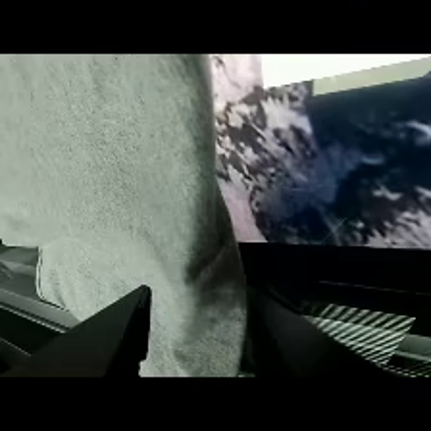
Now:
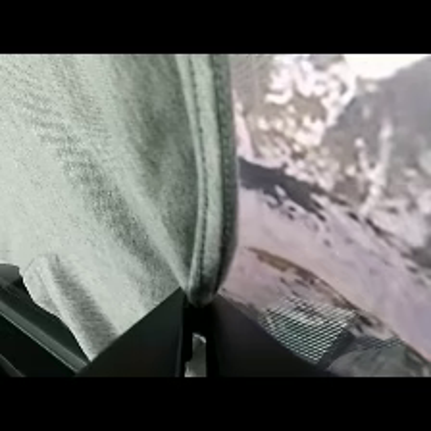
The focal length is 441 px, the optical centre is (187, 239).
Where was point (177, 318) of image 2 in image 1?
on the gripper
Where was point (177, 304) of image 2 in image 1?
on the gripper
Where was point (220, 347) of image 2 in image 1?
on the gripper
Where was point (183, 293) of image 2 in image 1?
on the gripper
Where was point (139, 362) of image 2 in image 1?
on the gripper
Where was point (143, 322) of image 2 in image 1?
on the gripper
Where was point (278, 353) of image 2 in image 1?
on the gripper
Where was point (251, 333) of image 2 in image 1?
on the gripper
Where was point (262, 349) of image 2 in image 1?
on the gripper
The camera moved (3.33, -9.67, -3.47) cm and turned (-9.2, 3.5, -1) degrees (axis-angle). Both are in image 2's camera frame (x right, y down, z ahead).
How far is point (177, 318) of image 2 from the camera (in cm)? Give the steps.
Match in image 1: it moves with the camera, so can't triangulate
Depth by eye ≈ 13.3 cm
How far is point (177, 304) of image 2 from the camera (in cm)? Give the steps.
Match in image 1: it moves with the camera, so can't triangulate
Depth by eye ≈ 14.4 cm
